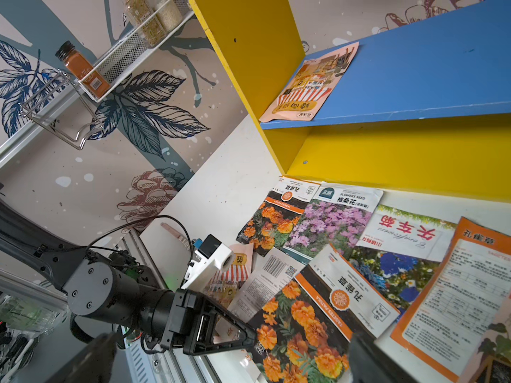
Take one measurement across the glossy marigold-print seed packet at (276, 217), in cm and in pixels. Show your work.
Actual size ≈ 16.8 cm
Endpoints: (254, 248), (303, 181)
Apparent size = √((303 - 254)² + (248 - 181)²) = 83 px
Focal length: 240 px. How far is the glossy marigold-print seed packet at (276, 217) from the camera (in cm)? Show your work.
Distance from the camera = focal length × actual size / apparent size = 240 × 16.8 / 83 = 48.6 cm
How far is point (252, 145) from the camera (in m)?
0.69
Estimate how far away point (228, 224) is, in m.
0.56
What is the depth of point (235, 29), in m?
0.38
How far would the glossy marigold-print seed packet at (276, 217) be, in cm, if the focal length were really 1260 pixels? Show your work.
Distance from the camera = focal length × actual size / apparent size = 1260 × 16.8 / 83 = 255.0 cm
